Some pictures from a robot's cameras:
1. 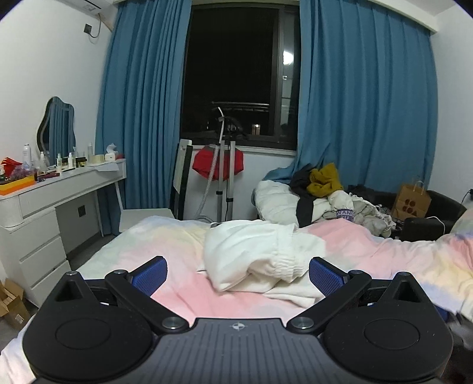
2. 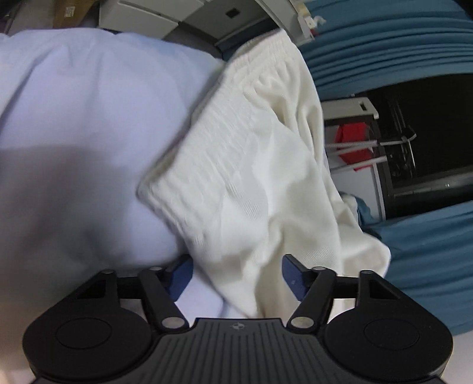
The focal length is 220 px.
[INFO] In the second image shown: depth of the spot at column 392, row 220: 1.3 m
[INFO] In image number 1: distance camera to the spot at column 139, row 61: 1.6 m
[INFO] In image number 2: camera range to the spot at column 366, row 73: 1.2 m
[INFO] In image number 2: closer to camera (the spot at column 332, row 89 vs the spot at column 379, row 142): the spot at column 379, row 142
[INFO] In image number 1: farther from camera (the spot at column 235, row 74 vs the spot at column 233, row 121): the spot at column 235, row 74
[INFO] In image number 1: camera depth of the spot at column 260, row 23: 1.5 m
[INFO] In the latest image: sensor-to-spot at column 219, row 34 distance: 1.5 m
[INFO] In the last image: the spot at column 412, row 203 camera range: 1.4 m
